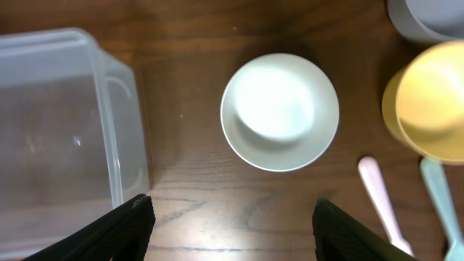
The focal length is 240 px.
Would pushing the yellow cup toward the gripper mean moving it rightward in the camera's view? Return JSON. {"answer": "no"}
As seen from the camera, a string stretched from the yellow cup to the gripper would run in which direction, left or right? Return JSON. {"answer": "left"}
